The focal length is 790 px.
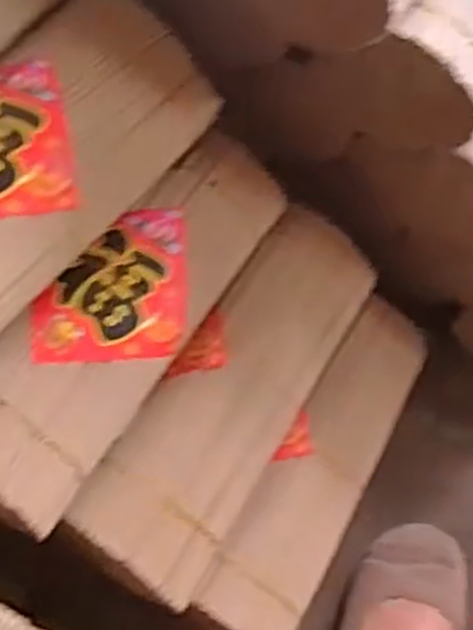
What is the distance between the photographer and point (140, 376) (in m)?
0.600

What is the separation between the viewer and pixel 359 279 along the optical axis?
0.698m

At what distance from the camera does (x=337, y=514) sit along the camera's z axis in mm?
715

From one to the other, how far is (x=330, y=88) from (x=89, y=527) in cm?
40.3

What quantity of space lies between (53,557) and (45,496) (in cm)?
15.0

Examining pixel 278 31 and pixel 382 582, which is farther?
pixel 382 582

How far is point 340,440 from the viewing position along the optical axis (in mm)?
726

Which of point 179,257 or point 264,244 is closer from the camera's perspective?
point 179,257

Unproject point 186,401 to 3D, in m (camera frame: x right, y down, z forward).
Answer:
(-0.037, 0.063, 0.618)

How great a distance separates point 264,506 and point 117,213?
0.268m

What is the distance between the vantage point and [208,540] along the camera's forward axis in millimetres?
609

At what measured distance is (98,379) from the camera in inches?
22.62

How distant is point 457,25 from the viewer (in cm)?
56.6

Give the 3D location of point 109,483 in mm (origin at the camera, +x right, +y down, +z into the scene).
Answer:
(-88, 114, 579)

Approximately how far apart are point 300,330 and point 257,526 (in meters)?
0.159

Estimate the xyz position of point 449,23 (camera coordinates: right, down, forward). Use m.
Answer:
(0.160, -0.218, 0.564)

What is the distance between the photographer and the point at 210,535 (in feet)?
1.997

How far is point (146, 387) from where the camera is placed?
60.8 centimetres

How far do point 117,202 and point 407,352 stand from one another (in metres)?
0.353

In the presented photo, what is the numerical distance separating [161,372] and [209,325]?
0.185 feet
